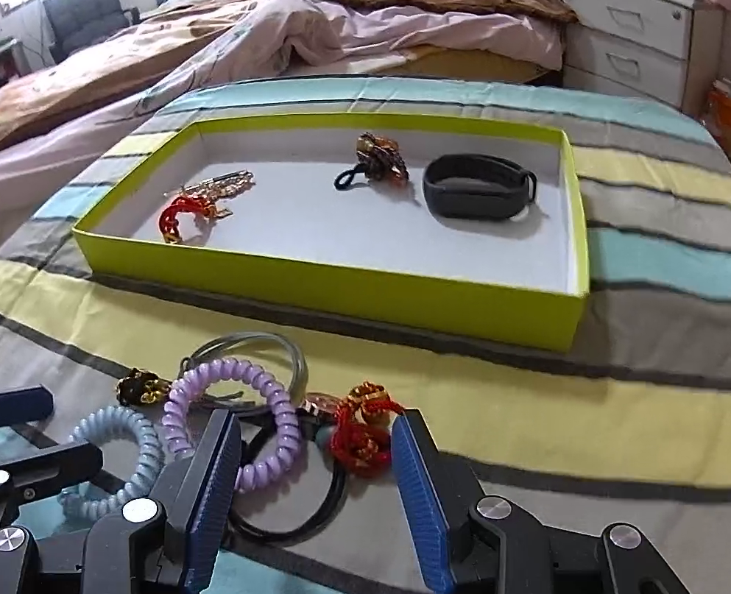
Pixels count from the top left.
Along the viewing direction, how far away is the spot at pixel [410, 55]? 90.2 centimetres.
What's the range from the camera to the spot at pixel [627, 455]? 14.4 centimetres.
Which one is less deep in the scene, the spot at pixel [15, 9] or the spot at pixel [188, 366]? The spot at pixel [188, 366].
